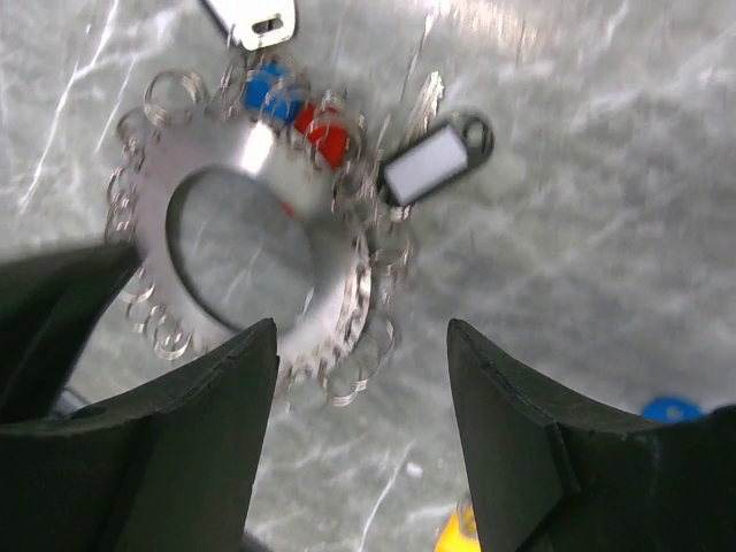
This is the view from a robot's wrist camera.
Input: For someone opposite the camera, to bring the red-tagged key located at (334, 144) closer to the black-tagged key located at (455, 146), should I say move it to your left or right?
Output: Left.
Input: If I want to set a napkin beside the black-tagged key located at (455, 146) on the side away from the red-tagged key located at (334, 144), which side of the black-tagged key located at (455, 146) is that in the image, right or left?
Output: Right.
